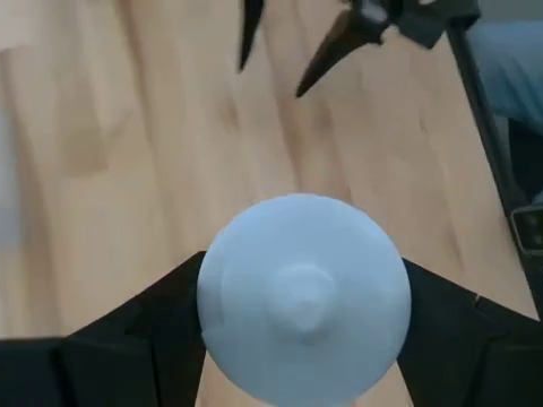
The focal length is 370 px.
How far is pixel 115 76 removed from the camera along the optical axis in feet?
1.23

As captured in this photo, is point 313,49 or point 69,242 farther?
point 313,49

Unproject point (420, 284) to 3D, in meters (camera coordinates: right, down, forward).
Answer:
(0.034, 0.018, 0.083)

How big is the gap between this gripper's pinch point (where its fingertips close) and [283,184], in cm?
26.1

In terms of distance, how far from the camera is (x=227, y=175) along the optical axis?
0.36 metres

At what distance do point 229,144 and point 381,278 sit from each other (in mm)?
307

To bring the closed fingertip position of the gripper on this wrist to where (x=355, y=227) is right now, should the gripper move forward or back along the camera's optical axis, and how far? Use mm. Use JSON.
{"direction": "back", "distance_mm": 25}

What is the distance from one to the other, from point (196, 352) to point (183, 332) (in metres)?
0.01

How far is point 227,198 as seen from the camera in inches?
14.25

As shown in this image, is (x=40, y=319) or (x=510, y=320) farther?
(x=40, y=319)

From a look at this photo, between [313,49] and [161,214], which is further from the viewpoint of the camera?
[313,49]

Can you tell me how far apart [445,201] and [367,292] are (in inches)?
13.11

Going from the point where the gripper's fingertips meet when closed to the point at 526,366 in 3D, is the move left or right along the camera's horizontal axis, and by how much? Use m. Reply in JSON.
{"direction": "right", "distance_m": 0.029}

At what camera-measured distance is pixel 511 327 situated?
0.207 feet

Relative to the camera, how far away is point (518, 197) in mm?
370

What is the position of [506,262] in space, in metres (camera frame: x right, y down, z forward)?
(0.234, 0.059, 0.368)

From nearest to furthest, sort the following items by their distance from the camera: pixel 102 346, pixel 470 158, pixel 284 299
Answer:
pixel 102 346 → pixel 284 299 → pixel 470 158

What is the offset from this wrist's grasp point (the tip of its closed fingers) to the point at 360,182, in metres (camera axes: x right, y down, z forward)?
(0.082, -0.041, 0.262)

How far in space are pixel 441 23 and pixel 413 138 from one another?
6.02 inches

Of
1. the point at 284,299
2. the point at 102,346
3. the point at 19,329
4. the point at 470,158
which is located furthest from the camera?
the point at 470,158

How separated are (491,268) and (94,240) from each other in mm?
391

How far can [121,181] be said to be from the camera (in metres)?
0.36

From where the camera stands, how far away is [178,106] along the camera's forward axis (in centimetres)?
37.4

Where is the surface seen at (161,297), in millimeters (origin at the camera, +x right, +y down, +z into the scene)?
(-22, 19, 73)

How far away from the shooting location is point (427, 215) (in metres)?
0.37

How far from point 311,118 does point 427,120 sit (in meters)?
0.12

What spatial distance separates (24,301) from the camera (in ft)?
1.10
